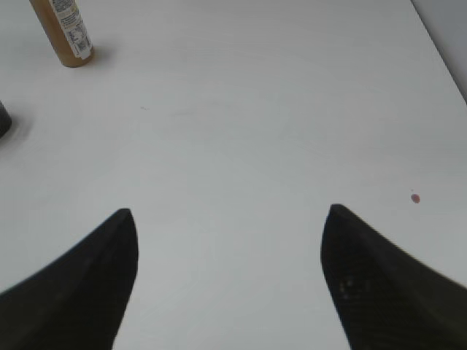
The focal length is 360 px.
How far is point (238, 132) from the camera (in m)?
0.43
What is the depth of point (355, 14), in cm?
56.4
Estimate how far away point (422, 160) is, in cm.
39.6
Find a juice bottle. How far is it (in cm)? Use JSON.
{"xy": [63, 33], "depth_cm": 46.7}
